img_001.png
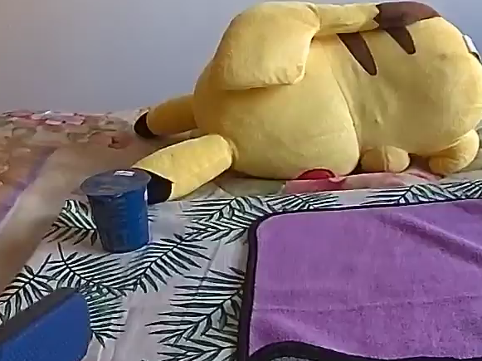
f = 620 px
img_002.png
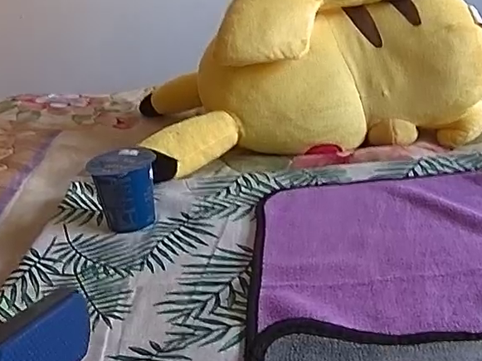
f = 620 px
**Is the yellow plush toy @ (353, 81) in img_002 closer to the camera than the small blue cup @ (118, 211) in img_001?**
No.

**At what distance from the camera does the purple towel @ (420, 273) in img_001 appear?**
0.492 metres.

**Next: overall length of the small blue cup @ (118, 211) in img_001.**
0.078 metres.

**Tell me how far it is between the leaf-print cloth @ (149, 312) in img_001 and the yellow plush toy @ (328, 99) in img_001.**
0.370 metres.

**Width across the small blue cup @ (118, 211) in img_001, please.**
0.056 metres.

